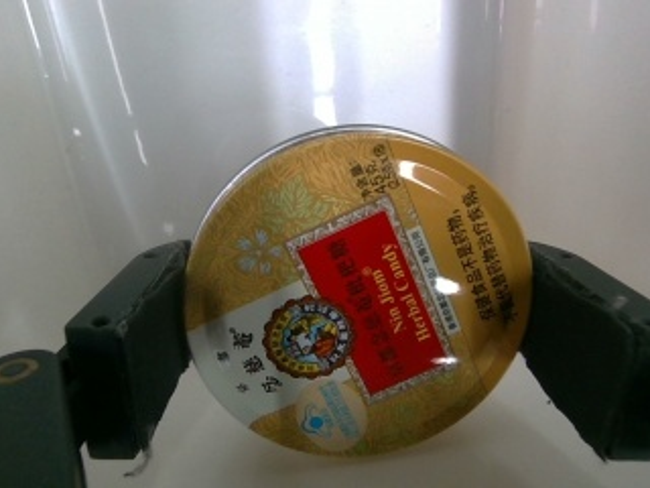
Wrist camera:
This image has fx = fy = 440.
does the camera sit more than 20 cm from the round candy tin seen at (358,291)
(Y/N)
N

How distant is the spot at (7,84) from the round candy tin seen at (358,291) (centimetres)?
approx. 13.0 cm

Guess how far the spot at (358,375) is from the lens. Use centimetres.
approx. 7.8 cm

the spot at (628,204) or the spot at (510,68) nearer to camera
the spot at (510,68)

Which is closer: the spot at (7,84), the spot at (222,265)?
the spot at (222,265)

